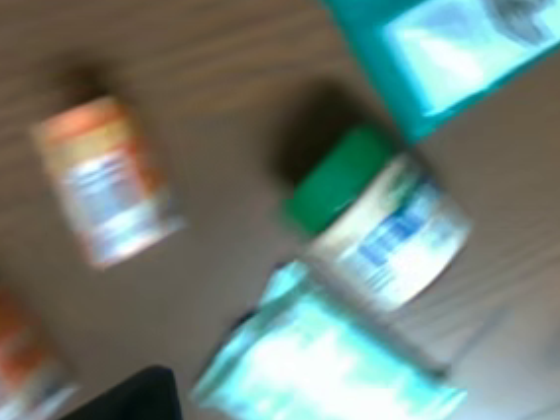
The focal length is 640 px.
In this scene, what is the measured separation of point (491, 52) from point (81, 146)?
8.80 inches

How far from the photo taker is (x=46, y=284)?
1.274 feet

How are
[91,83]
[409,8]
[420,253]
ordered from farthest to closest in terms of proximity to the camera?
[91,83] → [409,8] → [420,253]

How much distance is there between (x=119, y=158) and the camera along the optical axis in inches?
13.13

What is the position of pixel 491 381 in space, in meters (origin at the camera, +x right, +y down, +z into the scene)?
(0.133, 0.109, 0.393)

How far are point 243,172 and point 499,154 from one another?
15.5 cm

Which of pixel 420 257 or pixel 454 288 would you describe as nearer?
pixel 420 257

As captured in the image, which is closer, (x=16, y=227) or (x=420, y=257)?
(x=420, y=257)

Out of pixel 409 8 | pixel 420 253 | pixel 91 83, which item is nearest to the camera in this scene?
pixel 420 253

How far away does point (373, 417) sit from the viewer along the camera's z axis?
370mm

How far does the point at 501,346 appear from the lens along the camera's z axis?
390 mm

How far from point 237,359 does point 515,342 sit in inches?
6.71

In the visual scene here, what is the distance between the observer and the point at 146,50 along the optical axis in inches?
14.79

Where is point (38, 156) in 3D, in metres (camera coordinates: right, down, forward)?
(-0.127, -0.030, 0.382)

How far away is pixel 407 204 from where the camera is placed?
0.32m

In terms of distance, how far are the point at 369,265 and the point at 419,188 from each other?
4.7 centimetres

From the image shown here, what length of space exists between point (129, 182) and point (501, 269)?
0.725 ft

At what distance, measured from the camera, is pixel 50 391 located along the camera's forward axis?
0.38 meters

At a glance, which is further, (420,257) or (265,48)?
(265,48)

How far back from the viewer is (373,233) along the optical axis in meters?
0.32

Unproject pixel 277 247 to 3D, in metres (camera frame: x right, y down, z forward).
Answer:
(0.000, 0.022, 0.385)

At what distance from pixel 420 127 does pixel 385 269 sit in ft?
0.30

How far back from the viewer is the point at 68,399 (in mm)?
394
